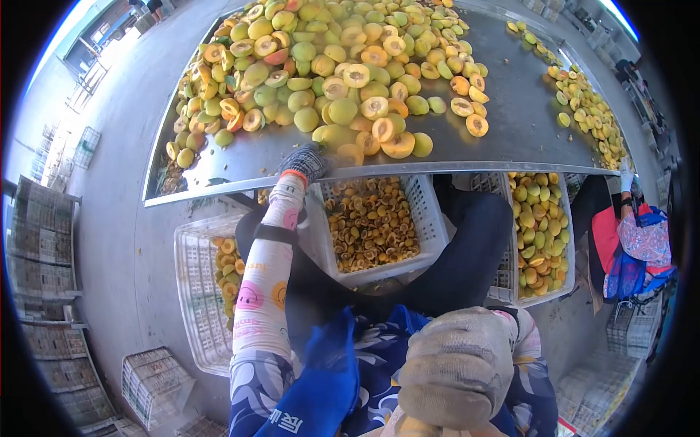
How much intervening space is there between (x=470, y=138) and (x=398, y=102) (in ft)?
0.73

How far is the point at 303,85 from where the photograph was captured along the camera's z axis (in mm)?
465

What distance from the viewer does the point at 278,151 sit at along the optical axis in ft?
1.67

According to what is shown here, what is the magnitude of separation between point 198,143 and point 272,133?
0.26 meters

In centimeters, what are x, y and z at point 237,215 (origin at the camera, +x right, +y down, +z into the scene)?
(-32.6, -0.3, 62.6)

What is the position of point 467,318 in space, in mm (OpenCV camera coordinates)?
(80, 66, 118)

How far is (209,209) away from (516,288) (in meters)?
1.28

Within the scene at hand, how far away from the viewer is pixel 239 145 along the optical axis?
526mm

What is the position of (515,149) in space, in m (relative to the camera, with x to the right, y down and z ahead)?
(0.479, -0.190, 0.471)

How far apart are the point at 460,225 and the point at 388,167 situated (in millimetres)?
228

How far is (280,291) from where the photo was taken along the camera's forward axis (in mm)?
292

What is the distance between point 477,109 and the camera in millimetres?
465

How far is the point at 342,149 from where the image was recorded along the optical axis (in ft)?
1.39

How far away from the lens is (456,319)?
0.12m

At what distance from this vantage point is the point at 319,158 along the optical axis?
0.39 metres

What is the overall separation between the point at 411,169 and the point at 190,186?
576mm

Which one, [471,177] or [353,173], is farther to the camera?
[471,177]

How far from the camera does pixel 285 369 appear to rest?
0.671ft

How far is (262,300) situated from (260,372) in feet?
0.33
